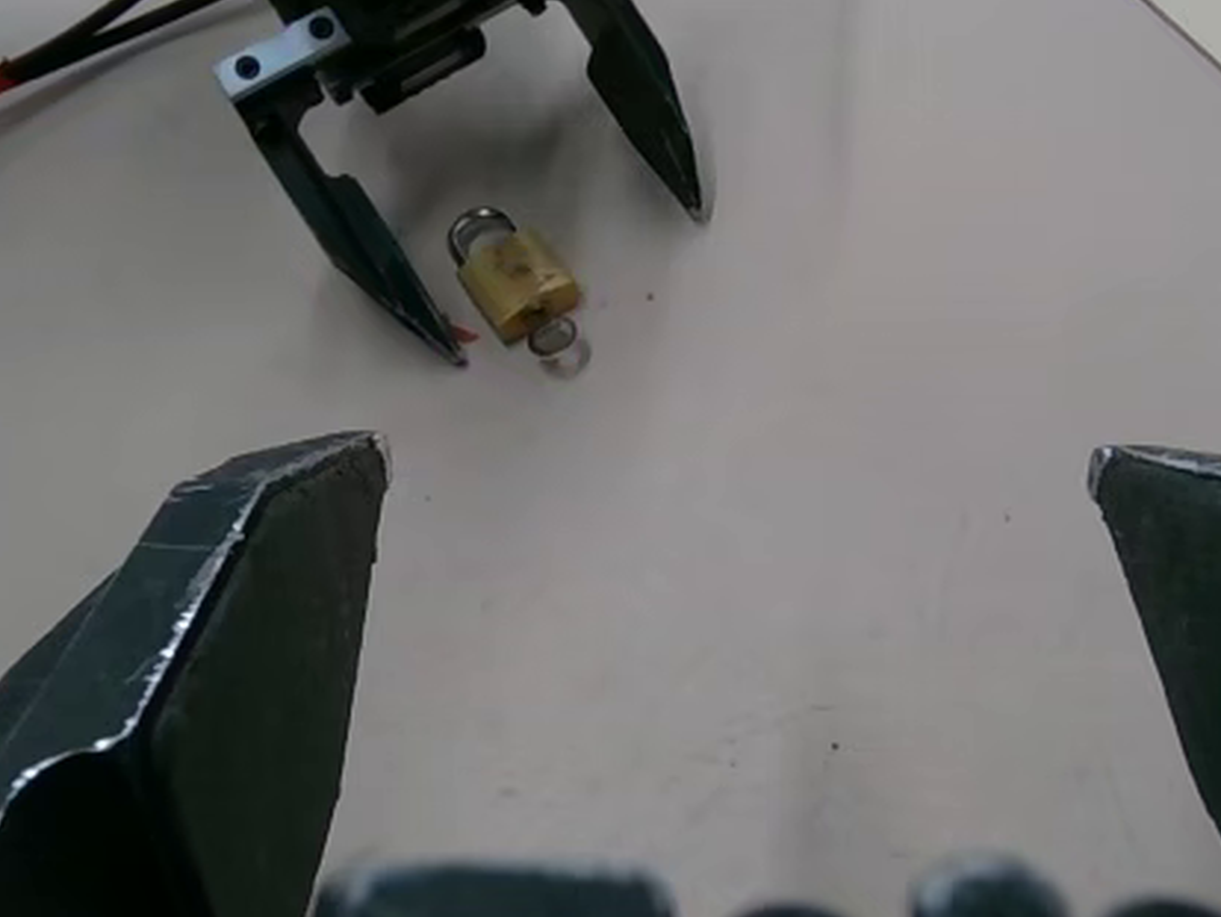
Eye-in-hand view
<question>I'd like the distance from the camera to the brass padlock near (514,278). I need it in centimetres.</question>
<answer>Estimated at 27.3 centimetres.</answer>
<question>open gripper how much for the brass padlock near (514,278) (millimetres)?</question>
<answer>I'd say 21 millimetres.</answer>
